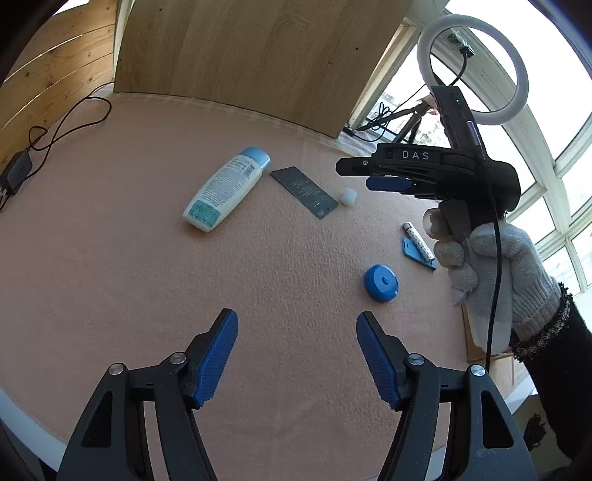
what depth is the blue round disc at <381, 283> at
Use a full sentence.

From where the picture was taken, the blue round disc at <381, 283> is about 10.6 in away.

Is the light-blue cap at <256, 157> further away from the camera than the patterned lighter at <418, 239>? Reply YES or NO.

NO.

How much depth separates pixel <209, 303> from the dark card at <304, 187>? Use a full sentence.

The camera's distance to the dark card at <304, 187> is greater than its distance to pixel <209, 303> by 5.0 in.

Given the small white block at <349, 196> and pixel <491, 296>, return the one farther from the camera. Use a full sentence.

As for the small white block at <349, 196> and pixel <491, 296>, the farther away is the small white block at <349, 196>.

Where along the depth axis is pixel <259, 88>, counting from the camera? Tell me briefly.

The depth of pixel <259, 88> is 14.2 in.

